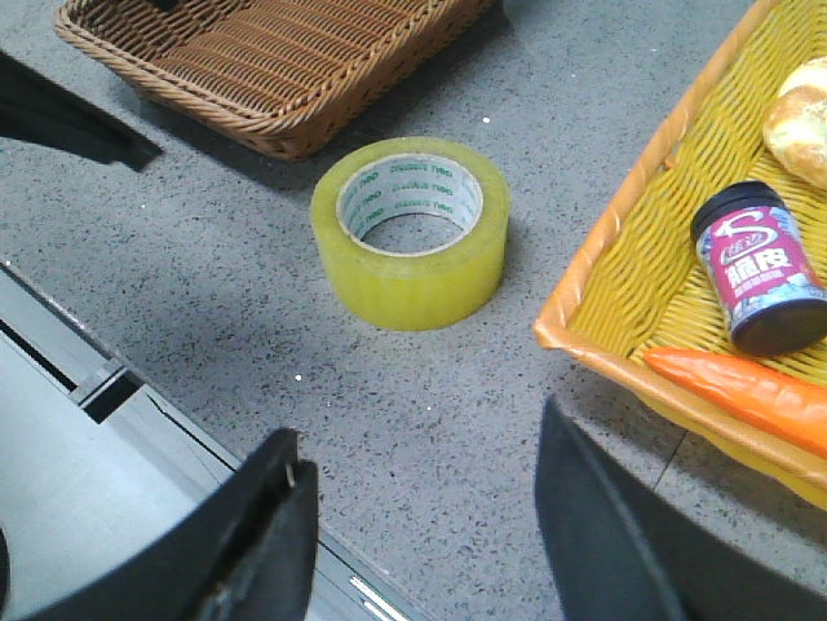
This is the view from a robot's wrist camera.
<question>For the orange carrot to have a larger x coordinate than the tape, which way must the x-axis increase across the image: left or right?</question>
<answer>Right</answer>
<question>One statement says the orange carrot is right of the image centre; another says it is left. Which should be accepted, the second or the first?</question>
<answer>The first</answer>
